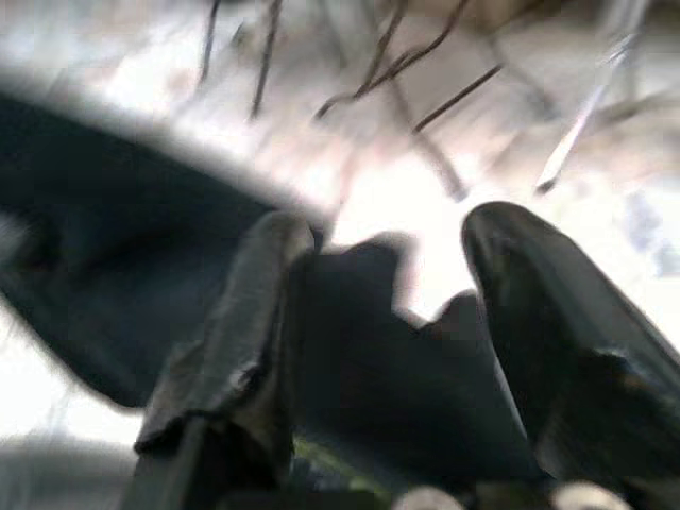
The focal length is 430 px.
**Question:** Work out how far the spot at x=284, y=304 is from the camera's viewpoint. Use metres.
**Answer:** 0.064 m

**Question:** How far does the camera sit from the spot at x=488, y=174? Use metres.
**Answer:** 1.147 m

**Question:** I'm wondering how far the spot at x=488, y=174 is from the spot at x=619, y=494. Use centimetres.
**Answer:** 116.7 cm

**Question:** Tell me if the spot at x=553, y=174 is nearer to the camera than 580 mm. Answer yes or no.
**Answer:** no

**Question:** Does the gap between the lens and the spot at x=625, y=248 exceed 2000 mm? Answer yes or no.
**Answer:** no

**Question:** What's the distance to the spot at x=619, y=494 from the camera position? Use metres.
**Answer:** 0.061 m

